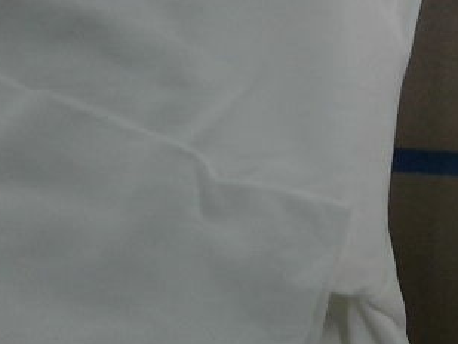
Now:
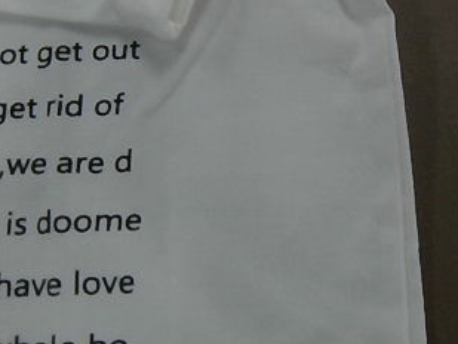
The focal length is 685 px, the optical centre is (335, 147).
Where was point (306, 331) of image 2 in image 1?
out of view
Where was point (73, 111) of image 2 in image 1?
out of view
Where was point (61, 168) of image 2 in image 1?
out of view
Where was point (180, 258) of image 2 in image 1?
out of view
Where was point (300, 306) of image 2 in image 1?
out of view
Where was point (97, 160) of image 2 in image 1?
out of view
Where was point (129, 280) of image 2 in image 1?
out of view
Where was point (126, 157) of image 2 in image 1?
out of view
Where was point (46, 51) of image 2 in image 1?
out of view
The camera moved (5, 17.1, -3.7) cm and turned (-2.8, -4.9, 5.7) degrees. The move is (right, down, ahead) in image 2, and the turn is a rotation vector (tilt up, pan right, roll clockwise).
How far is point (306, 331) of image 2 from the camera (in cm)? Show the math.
In image 1: out of view, so can't triangulate
Depth ≈ 24.4 cm
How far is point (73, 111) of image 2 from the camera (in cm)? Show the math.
In image 1: out of view, so can't triangulate
Depth ≈ 26.6 cm
